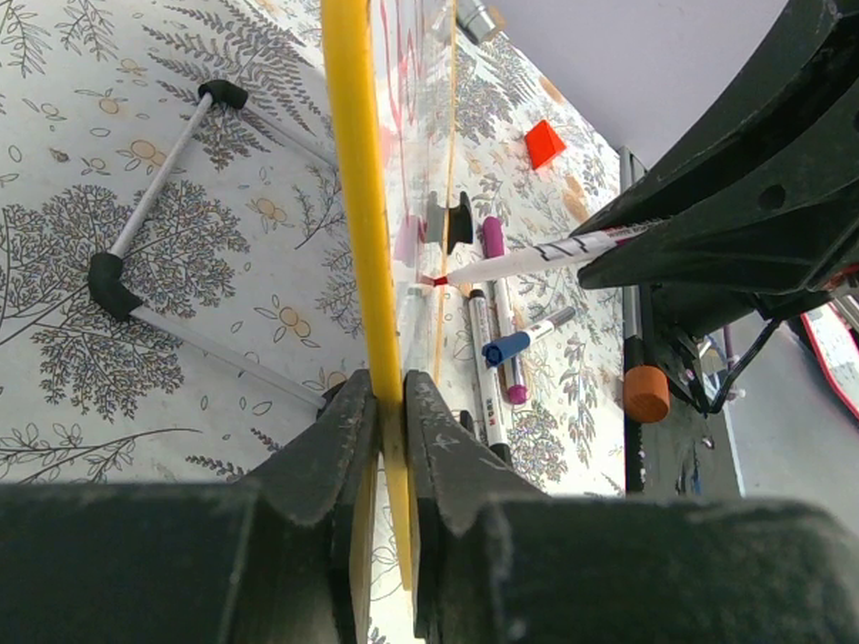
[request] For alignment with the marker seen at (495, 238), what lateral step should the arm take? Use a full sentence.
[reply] In the left-right direction, the marker seen at (495, 238) is displaced from the claw by 66 millimetres to the right.
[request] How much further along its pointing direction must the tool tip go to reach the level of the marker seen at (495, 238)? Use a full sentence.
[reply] The gripper's remaining advance to be level with the marker seen at (495, 238) is 219 millimetres.
